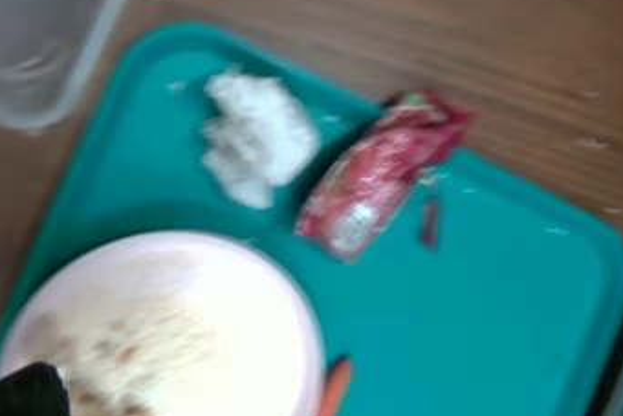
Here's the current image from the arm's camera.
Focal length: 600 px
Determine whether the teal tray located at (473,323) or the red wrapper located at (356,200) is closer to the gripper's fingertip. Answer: red wrapper
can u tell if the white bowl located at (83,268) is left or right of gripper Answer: left
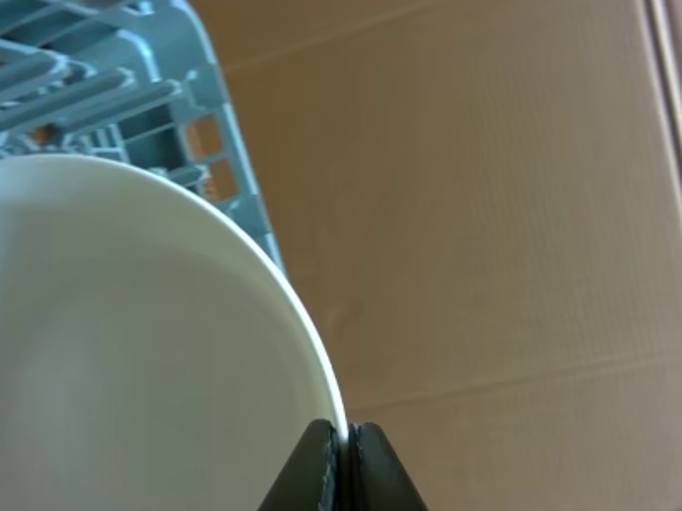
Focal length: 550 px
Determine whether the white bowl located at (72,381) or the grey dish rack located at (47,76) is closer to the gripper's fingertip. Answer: white bowl
